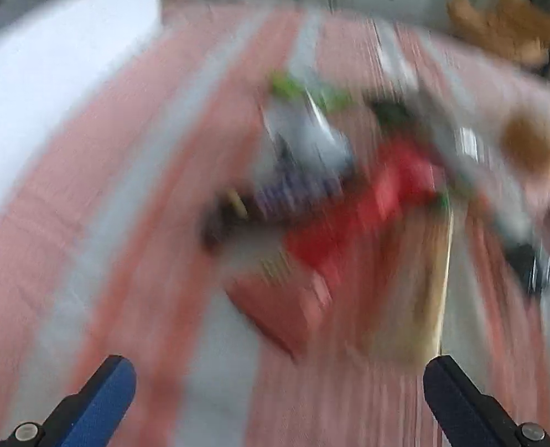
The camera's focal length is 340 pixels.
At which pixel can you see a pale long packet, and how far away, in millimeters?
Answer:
(423,306), 146 mm
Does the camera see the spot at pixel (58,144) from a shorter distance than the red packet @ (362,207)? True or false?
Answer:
false
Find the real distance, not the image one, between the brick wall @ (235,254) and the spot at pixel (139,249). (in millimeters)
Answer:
brick wall not found
